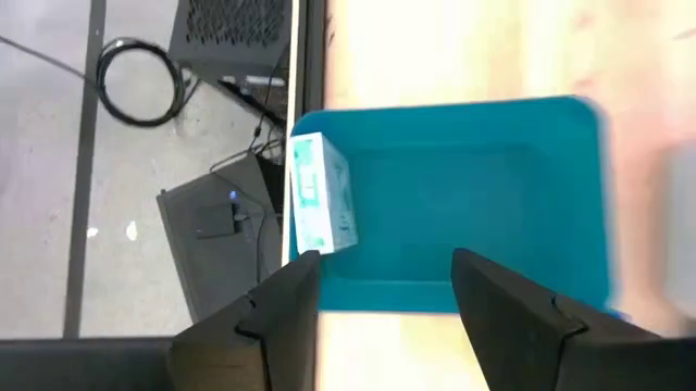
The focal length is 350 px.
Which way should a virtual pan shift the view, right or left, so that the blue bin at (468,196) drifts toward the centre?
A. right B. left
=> A
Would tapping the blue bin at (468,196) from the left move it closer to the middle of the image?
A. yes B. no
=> B
